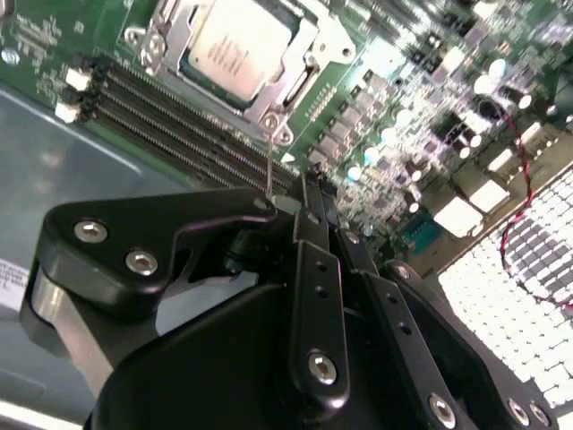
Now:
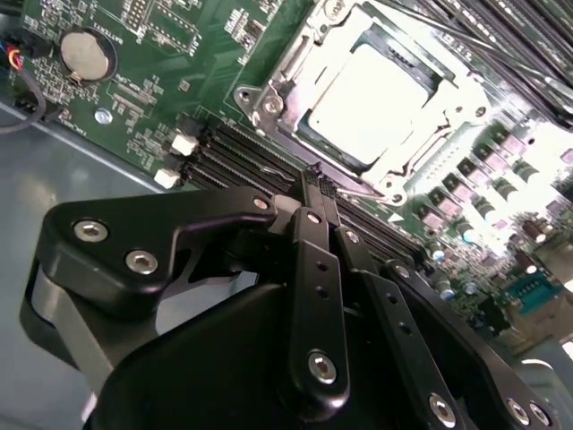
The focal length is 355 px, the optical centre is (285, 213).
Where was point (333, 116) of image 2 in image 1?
[211, 55]
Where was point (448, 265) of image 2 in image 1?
[344, 206]
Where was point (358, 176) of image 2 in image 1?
[242, 113]
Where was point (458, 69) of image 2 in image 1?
[317, 9]
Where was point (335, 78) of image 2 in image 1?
[206, 17]
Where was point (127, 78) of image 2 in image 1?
[27, 19]
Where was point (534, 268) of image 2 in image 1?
[416, 206]
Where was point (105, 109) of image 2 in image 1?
[11, 50]
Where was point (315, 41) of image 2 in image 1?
out of view
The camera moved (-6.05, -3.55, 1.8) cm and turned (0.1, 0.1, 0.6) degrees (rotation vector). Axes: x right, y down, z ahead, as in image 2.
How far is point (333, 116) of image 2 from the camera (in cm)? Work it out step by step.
In image 1: (211, 55)
Lens distortion: small
Corrected for the turn = (211, 55) rotated by (-0.1, -0.1, -0.6) degrees = (209, 56)
Shift in x = 209 - 333 = -124 px
Pixels from centre = 209 - 285 = -76 px
Depth = (focal length · move right - pixels from centre · move ahead) / shift = (355 · (-6.05) - (-76) · 1.8) / (-124) = (-2147.75 - (-136.8)) / (-124) = -2010.95 / (-124) = 16.2 cm
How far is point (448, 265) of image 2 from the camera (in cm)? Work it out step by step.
In image 1: (344, 206)
Lens distortion: small
Corrected for the turn = (344, 206) rotated by (-0.1, -0.1, -0.6) degrees = (343, 206)
Shift in x = 343 - 448 = -105 px
Pixels from centre = 343 - 285 = 58 px
Depth = (focal length · move right - pixels from centre · move ahead) / shift = (355 · (-6.05) - 58 · 1.8) / (-105) = (-2147.75 - 104.4) / (-105) = -2252.15 / (-105) = 21.4 cm
